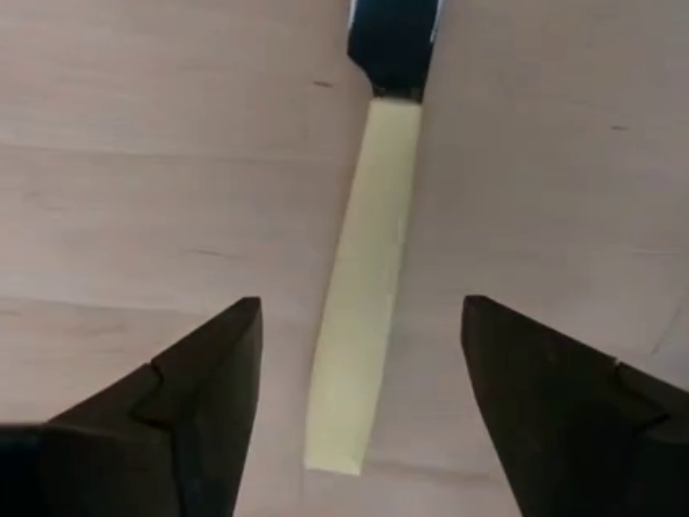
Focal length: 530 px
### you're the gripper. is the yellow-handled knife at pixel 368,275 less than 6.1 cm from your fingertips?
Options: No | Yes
Yes

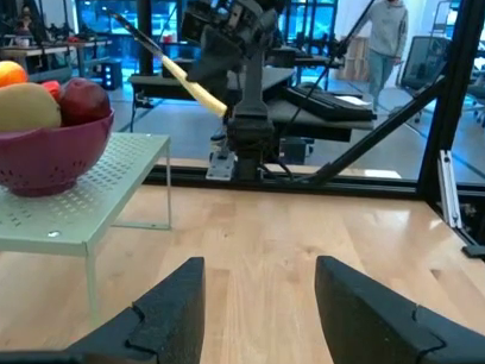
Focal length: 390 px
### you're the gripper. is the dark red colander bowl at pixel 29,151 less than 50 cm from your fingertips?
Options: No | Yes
Yes

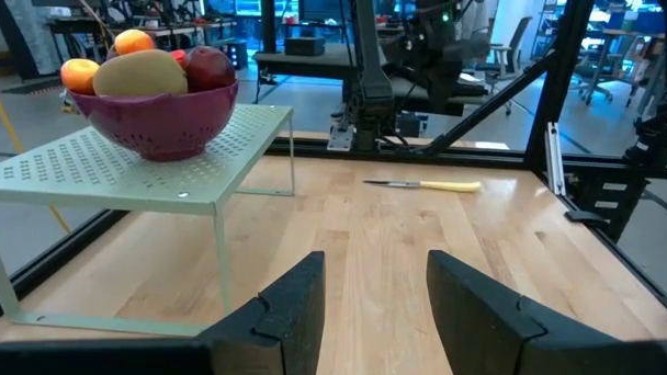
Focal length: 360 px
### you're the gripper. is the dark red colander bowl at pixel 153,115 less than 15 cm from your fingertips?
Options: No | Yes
No

